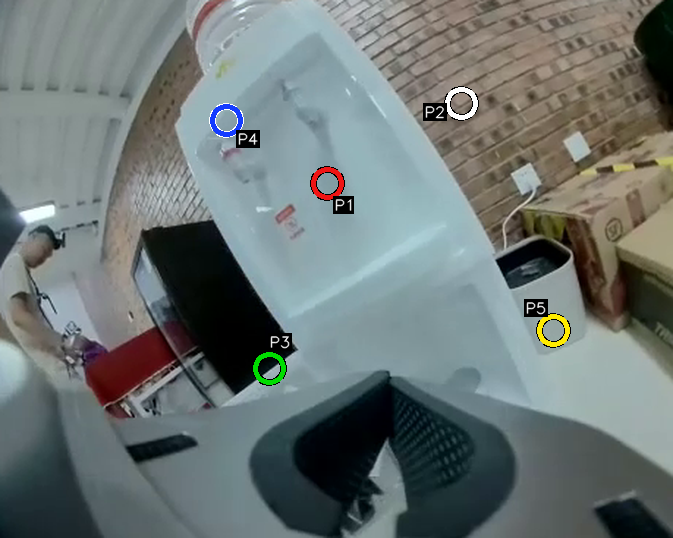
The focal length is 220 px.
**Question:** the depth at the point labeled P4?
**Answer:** I'd say 26.0 centimetres.

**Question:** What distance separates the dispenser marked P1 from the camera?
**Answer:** The dispenser marked P1 sits about 25.6 centimetres away.

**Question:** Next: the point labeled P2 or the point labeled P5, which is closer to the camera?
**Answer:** The point labeled P5 sits closer.

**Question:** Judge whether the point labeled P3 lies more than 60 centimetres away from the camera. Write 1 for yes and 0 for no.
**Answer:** 1

